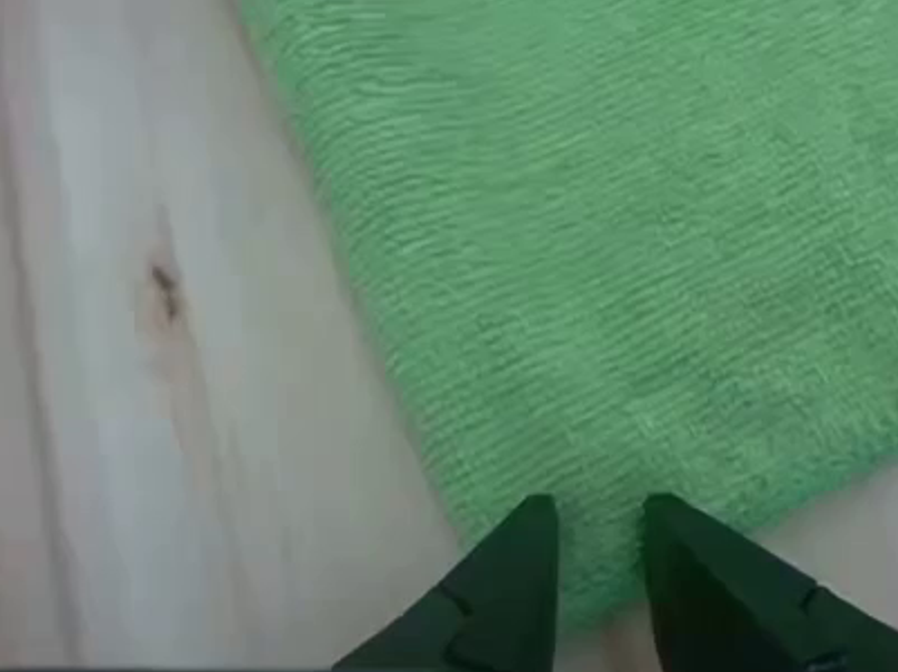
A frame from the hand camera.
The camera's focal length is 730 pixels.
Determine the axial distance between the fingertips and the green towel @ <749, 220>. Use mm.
29
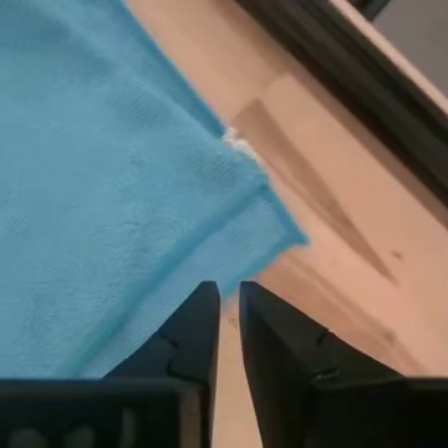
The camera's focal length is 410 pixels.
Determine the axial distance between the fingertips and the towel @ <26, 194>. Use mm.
69
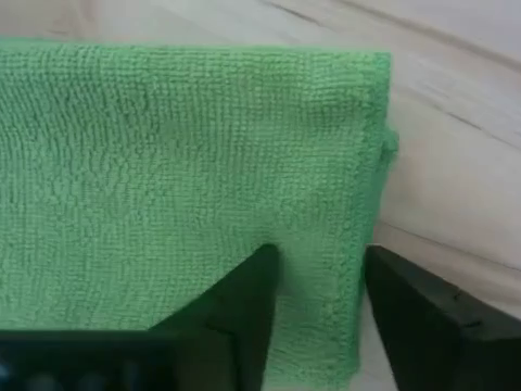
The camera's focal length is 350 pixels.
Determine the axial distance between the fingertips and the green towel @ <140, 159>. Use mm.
6
